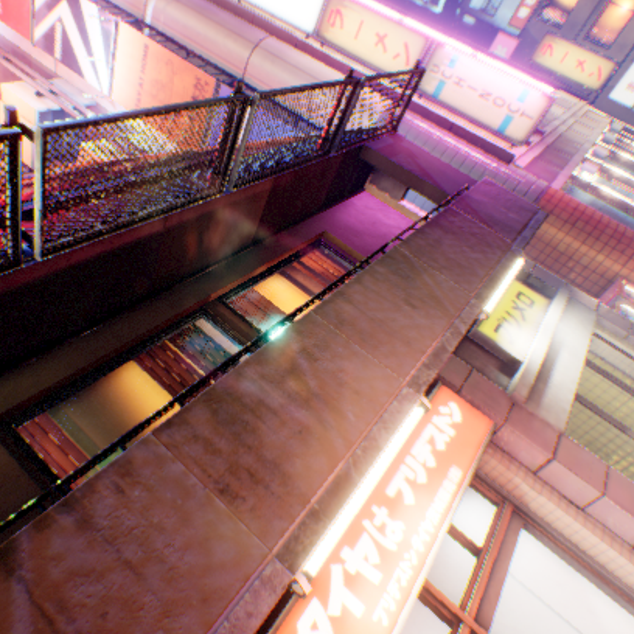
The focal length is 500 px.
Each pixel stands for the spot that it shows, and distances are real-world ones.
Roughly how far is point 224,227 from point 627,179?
15.7 meters

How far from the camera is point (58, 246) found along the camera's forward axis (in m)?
3.99

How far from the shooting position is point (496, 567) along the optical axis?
5488 millimetres

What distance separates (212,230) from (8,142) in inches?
124

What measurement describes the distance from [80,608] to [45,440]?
2.60 meters

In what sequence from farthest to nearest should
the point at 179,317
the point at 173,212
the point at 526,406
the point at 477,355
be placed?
1. the point at 477,355
2. the point at 526,406
3. the point at 179,317
4. the point at 173,212

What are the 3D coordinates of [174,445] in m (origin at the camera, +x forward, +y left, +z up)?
(3.17, 0.93, -0.83)

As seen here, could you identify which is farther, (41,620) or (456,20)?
(456,20)

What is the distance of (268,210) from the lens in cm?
713

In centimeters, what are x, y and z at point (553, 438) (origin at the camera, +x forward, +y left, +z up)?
(619, -270, -140)

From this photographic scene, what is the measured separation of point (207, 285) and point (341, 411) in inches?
125

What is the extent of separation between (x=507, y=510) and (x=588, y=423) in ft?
15.3

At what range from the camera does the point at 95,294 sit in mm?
4917

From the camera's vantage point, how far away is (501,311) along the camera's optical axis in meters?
7.87

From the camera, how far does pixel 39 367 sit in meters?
4.62

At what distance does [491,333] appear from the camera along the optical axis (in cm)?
733

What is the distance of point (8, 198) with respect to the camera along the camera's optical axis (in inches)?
130

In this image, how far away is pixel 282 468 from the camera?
3.37 meters

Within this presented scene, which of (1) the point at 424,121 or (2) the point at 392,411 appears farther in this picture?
(1) the point at 424,121

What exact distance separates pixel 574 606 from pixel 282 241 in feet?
20.4

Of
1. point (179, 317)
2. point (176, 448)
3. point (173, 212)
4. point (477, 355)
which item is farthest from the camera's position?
point (477, 355)

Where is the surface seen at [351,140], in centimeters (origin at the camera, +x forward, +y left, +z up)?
(871, -57, 309)

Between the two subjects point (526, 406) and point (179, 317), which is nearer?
point (179, 317)
